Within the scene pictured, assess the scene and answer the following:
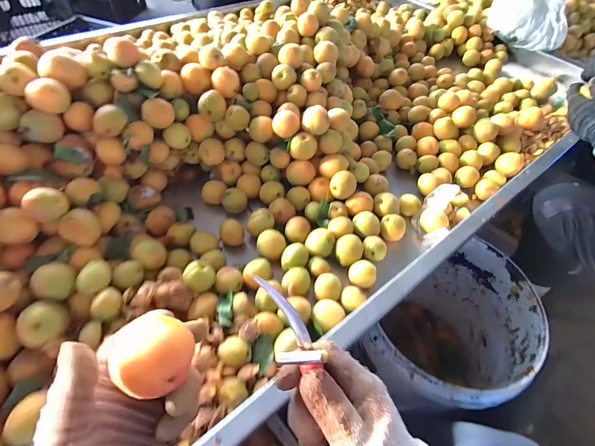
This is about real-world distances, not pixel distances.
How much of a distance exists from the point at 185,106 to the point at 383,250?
0.424 meters

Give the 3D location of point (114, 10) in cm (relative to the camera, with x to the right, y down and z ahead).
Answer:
(-101.5, -119.1, 183.8)

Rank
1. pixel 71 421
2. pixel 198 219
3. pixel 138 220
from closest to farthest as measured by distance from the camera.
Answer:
pixel 71 421, pixel 138 220, pixel 198 219

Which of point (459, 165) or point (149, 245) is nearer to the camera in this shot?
point (149, 245)

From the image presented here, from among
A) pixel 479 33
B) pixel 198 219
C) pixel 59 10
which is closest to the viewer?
pixel 198 219

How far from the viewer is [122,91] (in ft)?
1.766

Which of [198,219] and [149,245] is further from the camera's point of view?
[198,219]

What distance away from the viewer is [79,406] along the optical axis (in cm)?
20.9

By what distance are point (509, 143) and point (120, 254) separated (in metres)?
0.783

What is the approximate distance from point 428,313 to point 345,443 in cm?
66.7

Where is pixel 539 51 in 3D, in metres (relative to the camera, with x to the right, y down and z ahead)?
(0.722, -0.514, 0.927)

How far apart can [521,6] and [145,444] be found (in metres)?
1.292

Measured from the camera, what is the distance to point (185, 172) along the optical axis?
0.643m

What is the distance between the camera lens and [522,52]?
3.140 feet

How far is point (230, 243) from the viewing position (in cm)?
53.6

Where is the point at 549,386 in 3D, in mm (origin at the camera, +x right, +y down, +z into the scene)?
(581, 376, 741)

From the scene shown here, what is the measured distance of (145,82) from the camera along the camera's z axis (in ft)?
1.776

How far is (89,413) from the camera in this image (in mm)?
215

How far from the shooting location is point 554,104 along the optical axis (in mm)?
781

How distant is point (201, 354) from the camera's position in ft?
1.319

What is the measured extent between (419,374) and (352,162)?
36.8cm

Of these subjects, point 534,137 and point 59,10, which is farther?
point 59,10

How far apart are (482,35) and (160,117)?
97.7 centimetres
